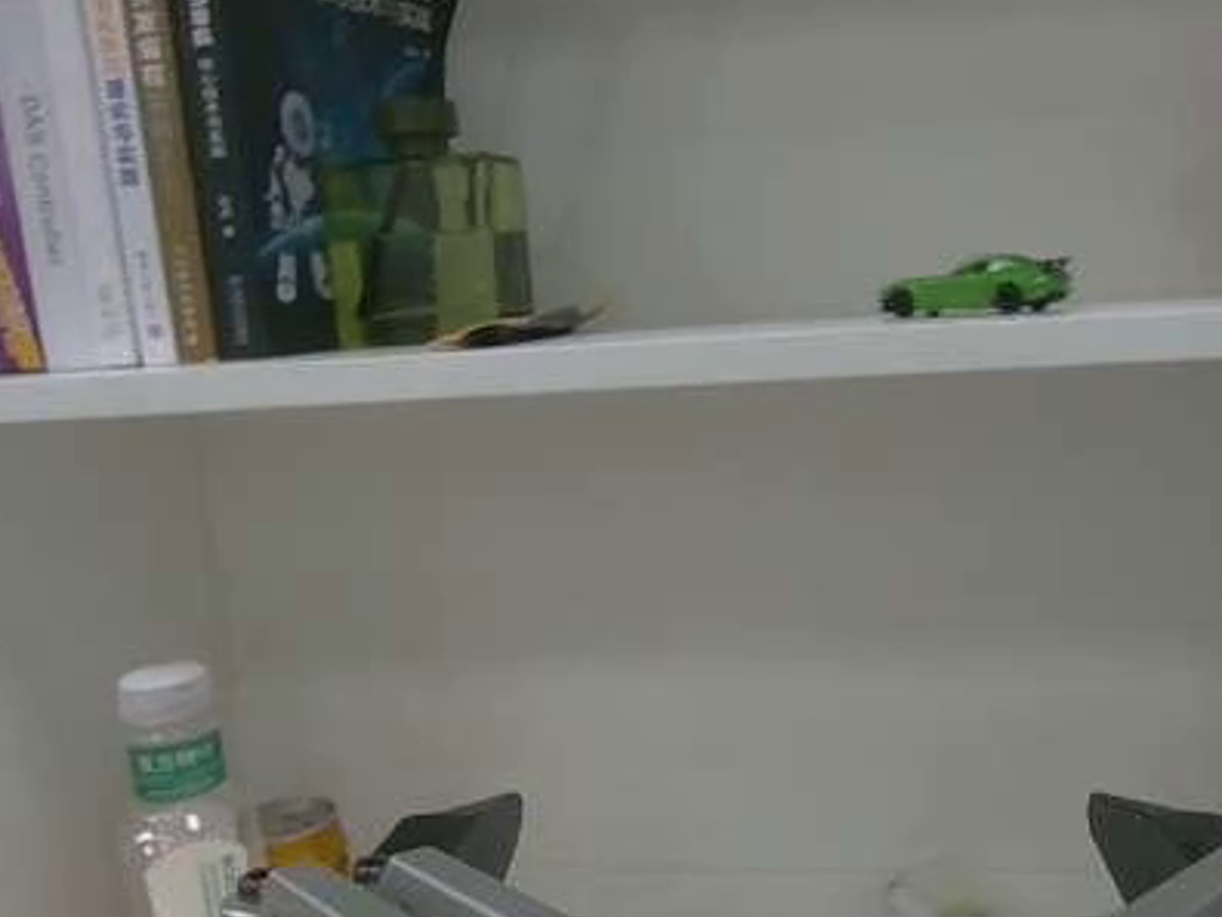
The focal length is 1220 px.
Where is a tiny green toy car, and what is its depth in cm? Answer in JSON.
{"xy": [979, 285], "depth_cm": 50.7}
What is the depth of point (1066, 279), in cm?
51.3
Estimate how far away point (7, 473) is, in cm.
60.7
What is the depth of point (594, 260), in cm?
70.9
